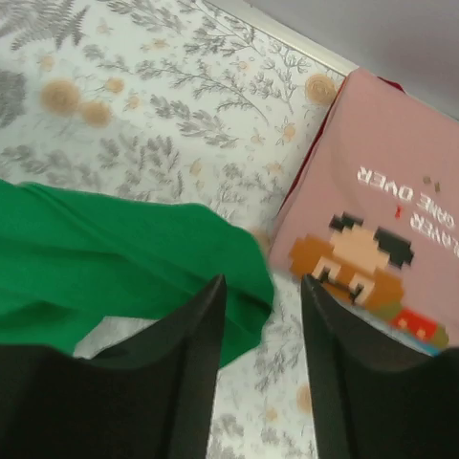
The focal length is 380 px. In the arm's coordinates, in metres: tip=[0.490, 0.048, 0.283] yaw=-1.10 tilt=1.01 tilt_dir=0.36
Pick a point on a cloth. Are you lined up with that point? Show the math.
Cloth: at (406, 196)
Spot straight below the gripper: (225, 282)
Gap right in the picture: about 0.168 m
Gap up in the picture: about 0.082 m
Picture right, in the arm's axes = (cos(yaw), sin(yaw)) = (cos(-1.10), sin(-1.10)) = (0.454, -0.891)
Picture up, in the arm's axes = (-sin(yaw), cos(yaw)) = (0.891, 0.454)
Move = gap right * picture right + gap up * picture up = 0.168 * (0.454, -0.891) + 0.082 * (0.891, 0.454) = (0.149, -0.112) m
New position = tip + move = (0.490, 0.048) + (0.149, -0.112) = (0.639, -0.064) m
Length of the move = sqrt(0.149^2 + (-0.112)^2) = 0.186 m
Lined up (within 0.02 m)? 0.186 >= 0.02, so no
